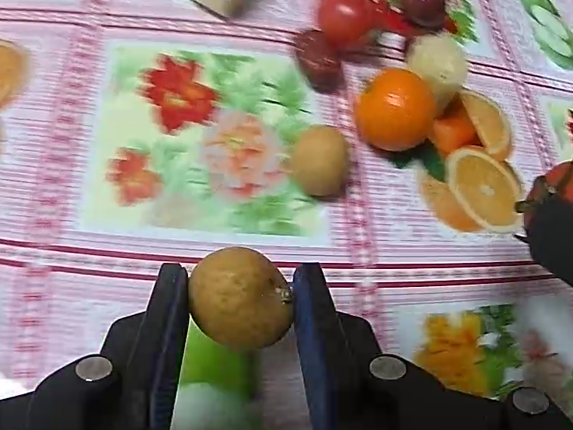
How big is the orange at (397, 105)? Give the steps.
Actual span ≈ 3.5 cm
Edge pixels: (377, 147), (414, 73)
Span in the image = sqrt((414 - 377)^2 + (147 - 73)^2) = 83 px
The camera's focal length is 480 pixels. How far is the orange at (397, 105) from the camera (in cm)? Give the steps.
Distance from the camera = focal length * actual span / span in the image = 480 * 3.5 / 83 = 20.2 cm
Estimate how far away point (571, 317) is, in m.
0.179
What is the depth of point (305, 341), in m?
0.095
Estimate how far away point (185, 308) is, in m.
0.107
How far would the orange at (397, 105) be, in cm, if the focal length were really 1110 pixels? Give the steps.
Distance from the camera = focal length * actual span / span in the image = 1110 * 3.5 / 83 = 46.8 cm
